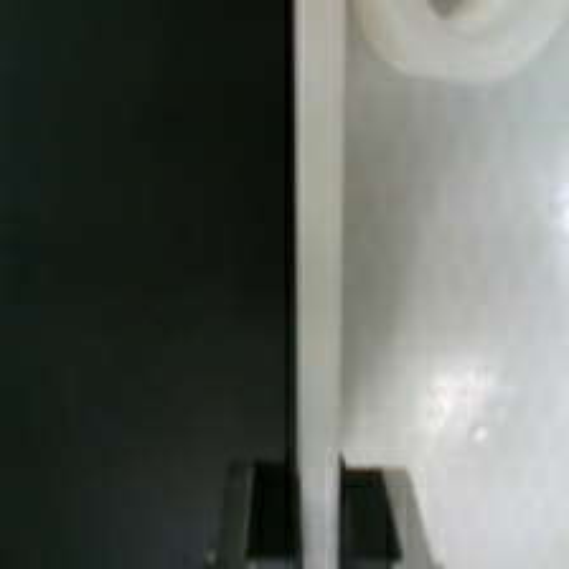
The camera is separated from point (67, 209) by 9.6 centimeters.
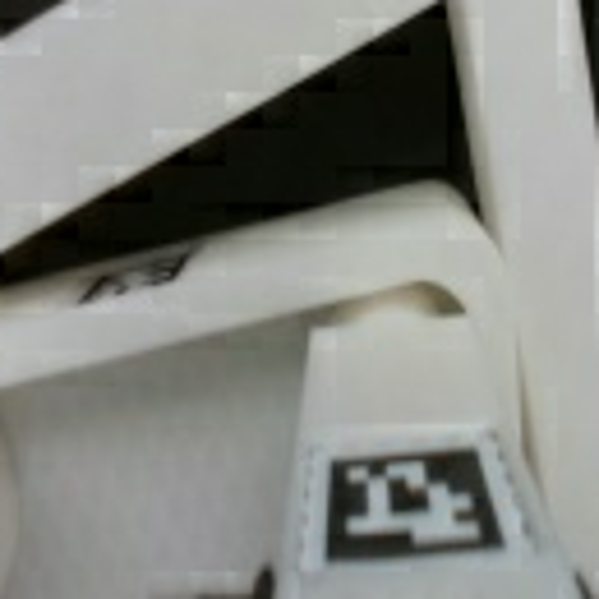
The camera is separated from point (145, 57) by 13.5 centimeters.
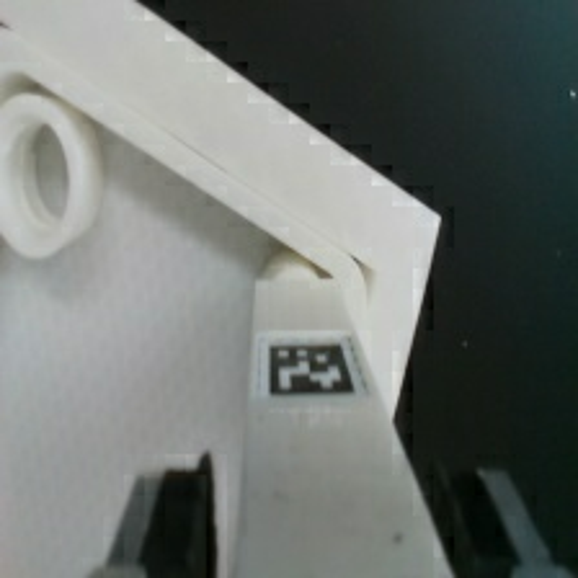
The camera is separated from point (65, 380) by 18.1 centimeters.
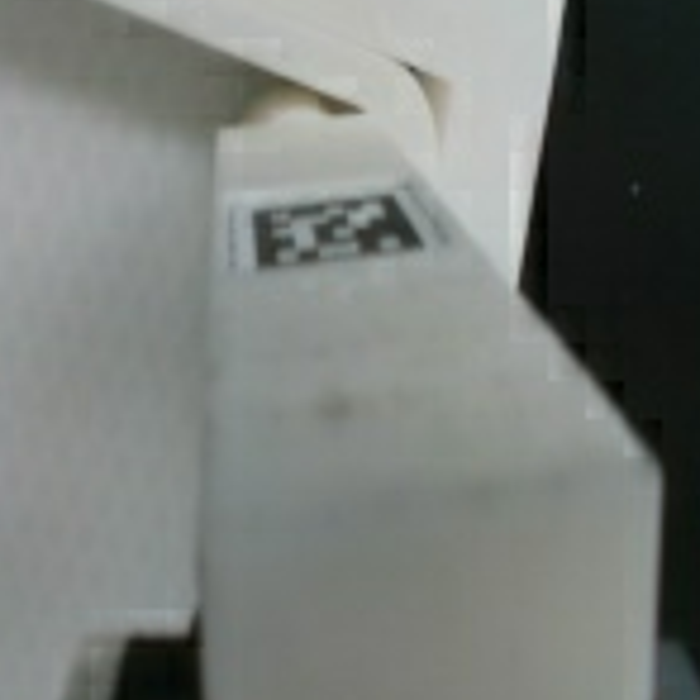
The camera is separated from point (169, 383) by 17.6 centimeters.
